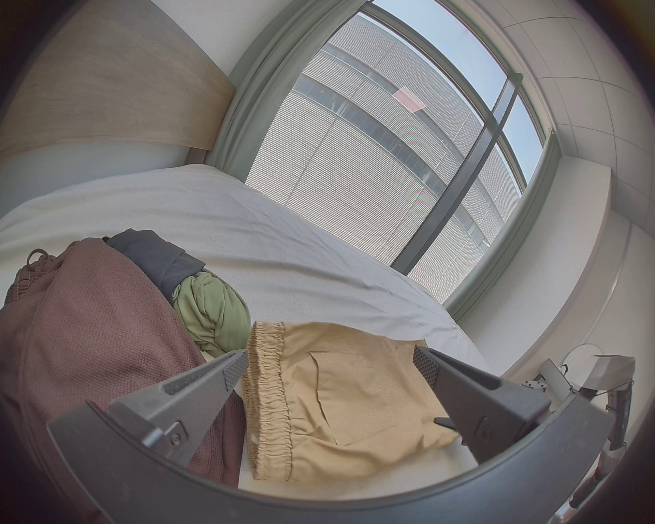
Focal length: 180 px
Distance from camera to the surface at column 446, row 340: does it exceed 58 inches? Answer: no
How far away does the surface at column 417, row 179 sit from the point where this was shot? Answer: 46.8 inches
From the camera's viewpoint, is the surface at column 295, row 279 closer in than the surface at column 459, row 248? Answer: yes
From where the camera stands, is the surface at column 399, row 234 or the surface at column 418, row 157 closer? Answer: the surface at column 418, row 157
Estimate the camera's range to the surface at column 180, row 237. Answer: 11.4 inches
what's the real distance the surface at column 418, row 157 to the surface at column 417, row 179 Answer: 6.7 inches
